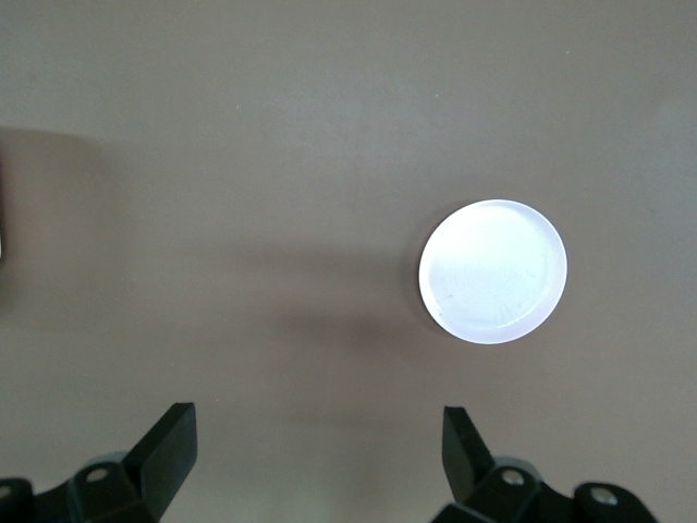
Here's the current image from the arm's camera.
the white plate located at (492,269), width
No need to be exact.
Answer: 19cm
